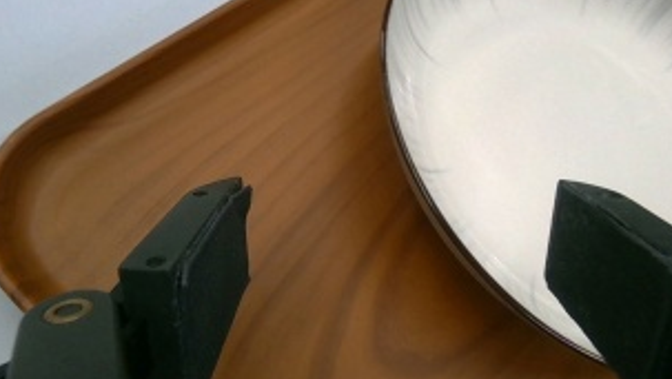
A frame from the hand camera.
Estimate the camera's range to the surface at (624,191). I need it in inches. Somewhere near 7.2 in.
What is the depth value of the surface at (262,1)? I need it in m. It's 0.171 m away.
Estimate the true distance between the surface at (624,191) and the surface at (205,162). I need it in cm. Close to 15.6 cm.
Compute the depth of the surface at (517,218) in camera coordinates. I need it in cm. The camera is 16.8 cm from the surface at (517,218).
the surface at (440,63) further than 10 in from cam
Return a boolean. False
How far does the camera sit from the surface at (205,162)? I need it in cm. 15.1 cm.
